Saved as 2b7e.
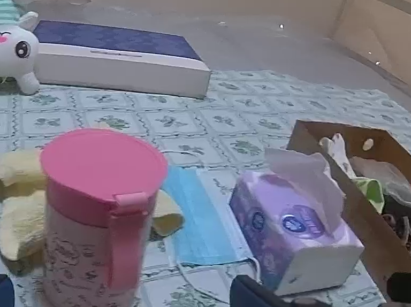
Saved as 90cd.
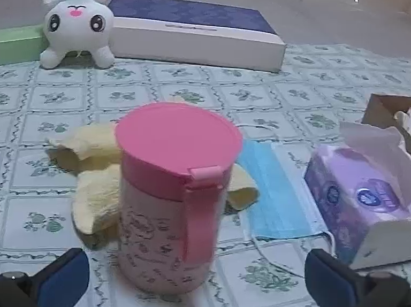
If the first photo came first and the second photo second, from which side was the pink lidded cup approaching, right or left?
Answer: left
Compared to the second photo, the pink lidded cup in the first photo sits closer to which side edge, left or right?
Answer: left
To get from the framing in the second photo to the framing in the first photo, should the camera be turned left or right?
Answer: right
